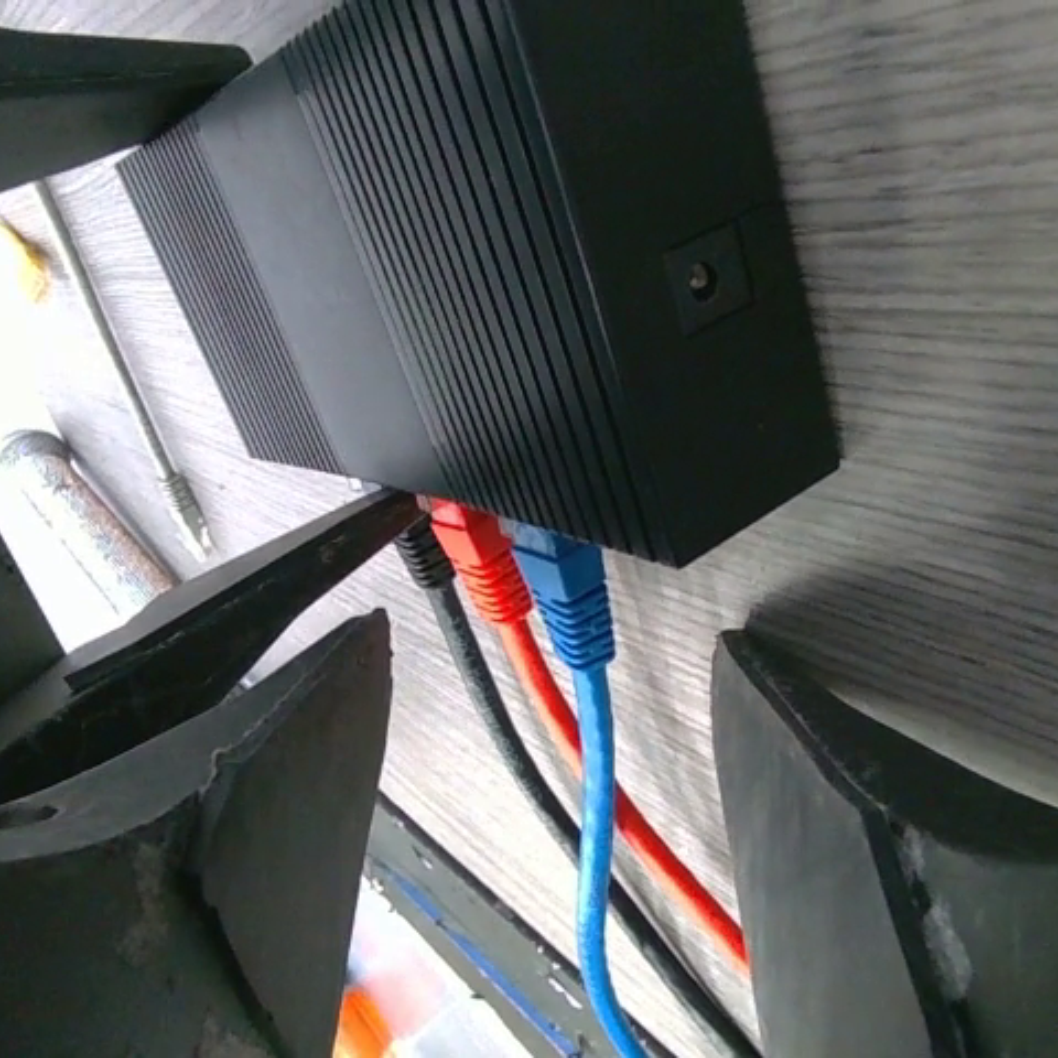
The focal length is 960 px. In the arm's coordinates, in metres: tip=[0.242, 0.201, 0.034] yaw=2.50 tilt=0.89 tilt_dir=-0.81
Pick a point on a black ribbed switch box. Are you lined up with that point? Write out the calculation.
Black ribbed switch box: at (461, 208)
Where the gripper would land if lowered vertically: (562, 626)
Error right in the picture: about -0.006 m
Error up in the picture: about 0.070 m
Picture right, in the arm's axes = (cos(yaw), sin(yaw)) = (cos(2.50), sin(2.50)) = (-0.801, 0.598)
Picture up, in the arm's axes = (-sin(yaw), cos(yaw)) = (-0.598, -0.801)
Move = error right * picture right + error up * picture up = -0.006 * (-0.801, 0.598) + 0.070 * (-0.598, -0.801) = (-0.037, -0.060) m
Goal = tip + move = (0.242, 0.201) + (-0.037, -0.060) = (0.205, 0.141) m
Distance to move = sqrt((-0.037)^2 + (-0.060)^2) = 0.070 m
Lined up (within 0.02 m)? 0.070 >= 0.02, so no
